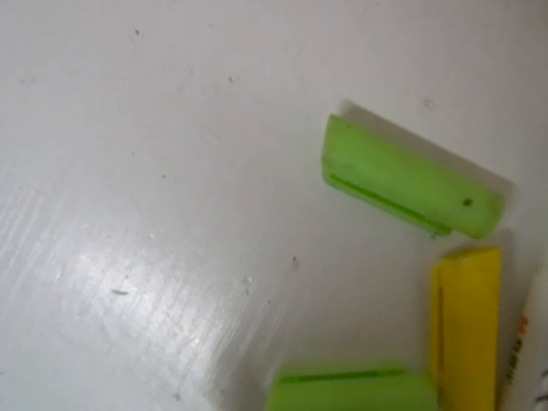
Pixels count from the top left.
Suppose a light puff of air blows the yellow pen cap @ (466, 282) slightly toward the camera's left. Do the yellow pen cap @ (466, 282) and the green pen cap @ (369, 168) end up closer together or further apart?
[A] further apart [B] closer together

B

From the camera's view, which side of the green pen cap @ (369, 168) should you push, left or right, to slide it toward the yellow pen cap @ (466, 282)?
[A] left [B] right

A

